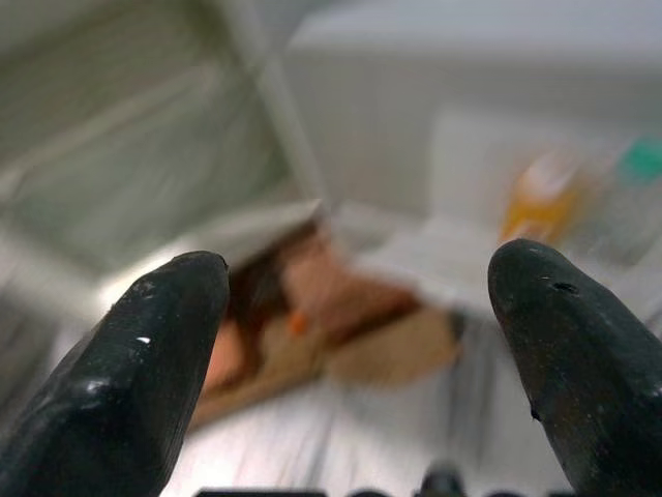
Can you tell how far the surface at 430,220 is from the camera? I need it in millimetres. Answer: about 497 millimetres
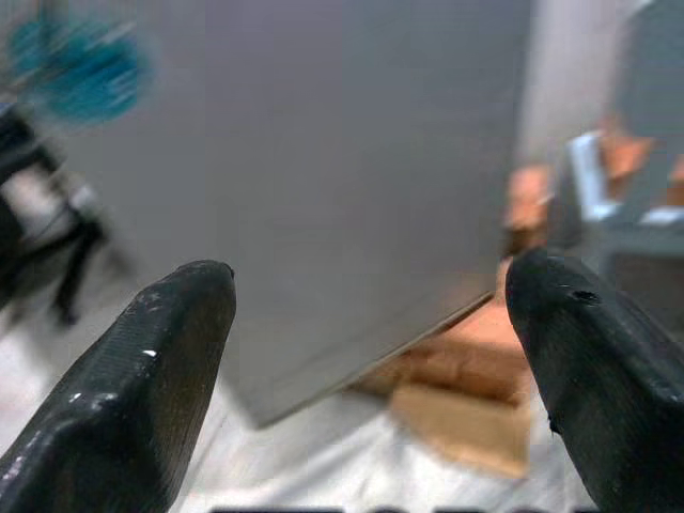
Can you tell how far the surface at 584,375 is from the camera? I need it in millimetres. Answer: about 68 millimetres
